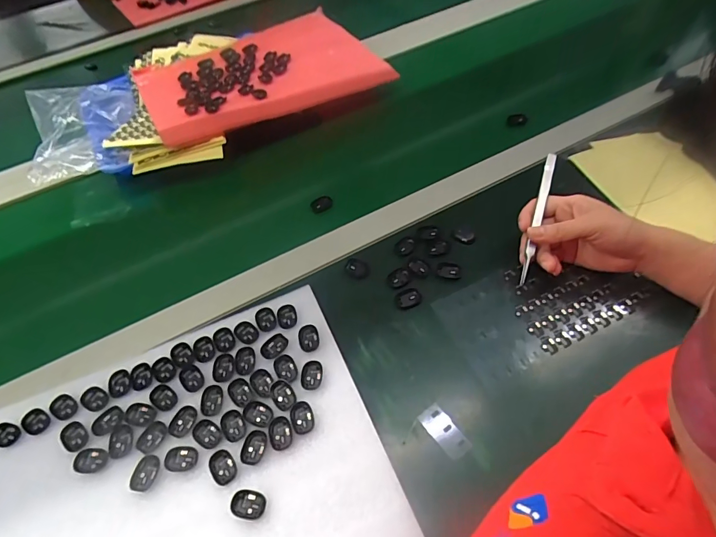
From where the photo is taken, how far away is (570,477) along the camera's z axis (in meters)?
0.230

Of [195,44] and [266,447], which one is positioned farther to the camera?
[195,44]

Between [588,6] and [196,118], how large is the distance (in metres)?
0.818

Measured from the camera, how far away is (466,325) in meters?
0.419

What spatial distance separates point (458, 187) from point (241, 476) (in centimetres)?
41.1

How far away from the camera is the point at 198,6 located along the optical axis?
3.355ft

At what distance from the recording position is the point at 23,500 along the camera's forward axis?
34.7cm

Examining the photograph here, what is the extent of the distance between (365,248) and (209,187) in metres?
0.444

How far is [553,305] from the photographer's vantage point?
423 mm

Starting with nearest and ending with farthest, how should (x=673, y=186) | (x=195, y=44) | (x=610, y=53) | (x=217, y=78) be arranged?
(x=673, y=186) → (x=217, y=78) → (x=195, y=44) → (x=610, y=53)

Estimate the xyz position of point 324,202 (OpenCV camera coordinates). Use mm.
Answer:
(-43, -85, 530)

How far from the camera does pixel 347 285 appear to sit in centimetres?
45.3

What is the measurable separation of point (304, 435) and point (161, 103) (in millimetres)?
564

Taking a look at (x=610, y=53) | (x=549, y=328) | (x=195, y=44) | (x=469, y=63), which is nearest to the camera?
(x=549, y=328)

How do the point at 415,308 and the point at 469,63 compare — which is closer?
the point at 415,308

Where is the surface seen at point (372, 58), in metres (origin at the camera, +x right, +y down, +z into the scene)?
(0.024, -0.346, 0.680)

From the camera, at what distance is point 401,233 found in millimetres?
488

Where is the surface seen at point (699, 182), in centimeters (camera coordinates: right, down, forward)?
(46.5, -11.8, 56.4)

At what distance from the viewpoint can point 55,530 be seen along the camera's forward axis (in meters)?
0.334

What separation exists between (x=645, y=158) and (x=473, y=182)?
23.6 centimetres

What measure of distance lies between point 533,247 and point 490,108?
74.6cm

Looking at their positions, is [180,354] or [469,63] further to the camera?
[469,63]

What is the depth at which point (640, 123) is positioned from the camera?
21.84 inches
